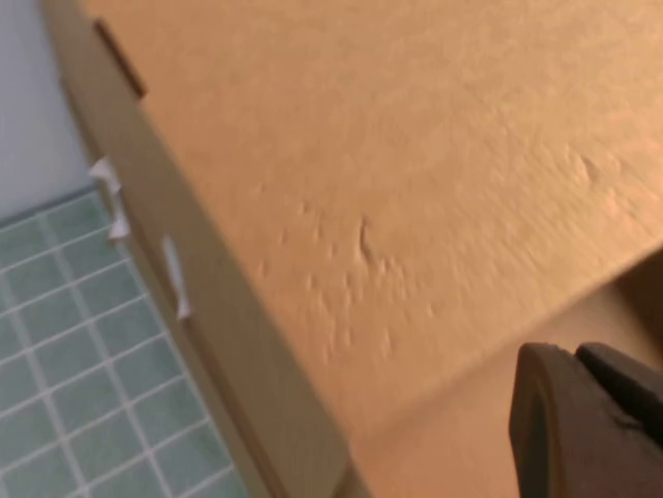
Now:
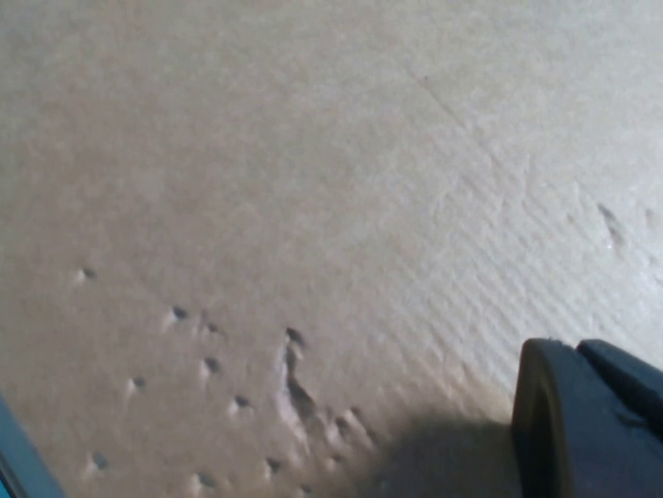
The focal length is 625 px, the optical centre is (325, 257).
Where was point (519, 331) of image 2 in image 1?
[507, 228]
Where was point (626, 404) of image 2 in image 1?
on the gripper
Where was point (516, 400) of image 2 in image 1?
on the gripper
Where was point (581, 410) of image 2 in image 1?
on the gripper
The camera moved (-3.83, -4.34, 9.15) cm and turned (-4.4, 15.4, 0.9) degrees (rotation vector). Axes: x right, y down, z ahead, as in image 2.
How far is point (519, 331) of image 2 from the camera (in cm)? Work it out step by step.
Same point in image 1: (507, 228)
Lens distortion: small
With the camera's turn undone = (507, 228) rotated by (4.4, -15.4, -0.9) degrees = (334, 180)
Disparity in x = 334 − 519 = -185 px
Pixels from centre = 334 − 325 = 9 px
Depth = (focal length × move right − pixels from centre × move ahead) ÷ disparity = (625 × (-3.83) − 9 × 9.15) ÷ (-185) = (-2393.75 − 82.35) ÷ (-185) = -2476.1 ÷ (-185) = 13.4 cm
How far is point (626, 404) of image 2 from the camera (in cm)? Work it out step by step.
Same point in image 1: it moves with the camera, so can't triangulate
Depth ≈ 9.2 cm
